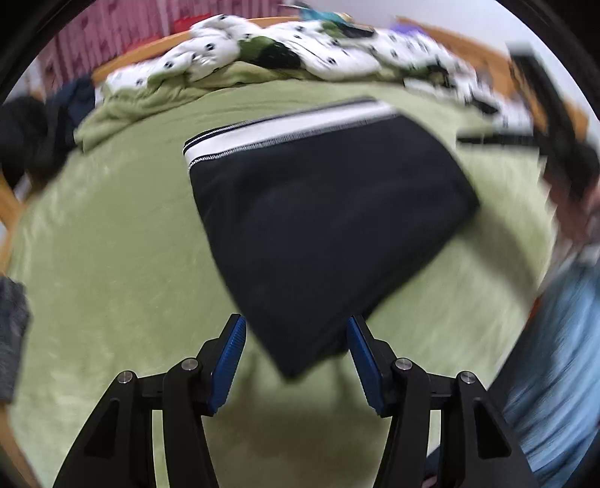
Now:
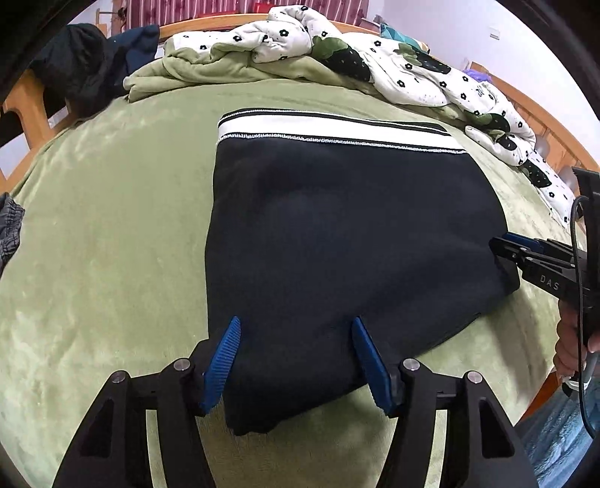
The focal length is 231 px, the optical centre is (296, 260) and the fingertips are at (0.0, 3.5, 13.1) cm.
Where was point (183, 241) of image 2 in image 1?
[184, 259]
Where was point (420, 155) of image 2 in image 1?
[361, 129]
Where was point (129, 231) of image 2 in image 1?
[133, 266]
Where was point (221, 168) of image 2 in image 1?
[201, 187]
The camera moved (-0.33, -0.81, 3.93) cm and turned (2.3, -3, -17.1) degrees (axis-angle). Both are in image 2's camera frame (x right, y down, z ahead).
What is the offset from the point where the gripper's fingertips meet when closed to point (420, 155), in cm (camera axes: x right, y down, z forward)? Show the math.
In image 1: (361, 129)
Lens distortion: too large to triangulate
Depth ≈ 21.8 cm
Right of the camera ≈ 14.3 cm
Down from the camera ≈ -12.0 cm
From the fingertips = (right, down, depth) - fingertips = (14.3, -12.0, 21.8) - (0.0, 3.5, 13.1) = (14.3, -15.5, 8.7) cm
Between the fingers? no
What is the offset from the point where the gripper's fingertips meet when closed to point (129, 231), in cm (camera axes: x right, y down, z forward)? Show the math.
In image 1: (133, 266)
Lens distortion: significant, but it mostly cancels in the depth
Corrected for the turn = (133, 266) rotated by (-2.3, 3, 17.1) degrees = (155, 230)
Parallax in x = 155 - 129 = 26 px
Pixels from centre = 155 - 296 = -141 px
Depth = (focal length · move right - pixels from centre · move ahead) / parallax = (231 · (-0.33) - (-141) · 3.93) / 26 = (-76.23 - (-554.13)) / 26 = 477.9 / 26 = 18.4 cm
Right of the camera ≈ -16.6 cm
Down from the camera ≈ -2.9 cm
From the fingertips = (right, down, depth) - fingertips = (-16.6, -2.9, 18.4) - (0.0, 3.5, 13.1) = (-16.6, -6.4, 5.3) cm
Between the fingers? no
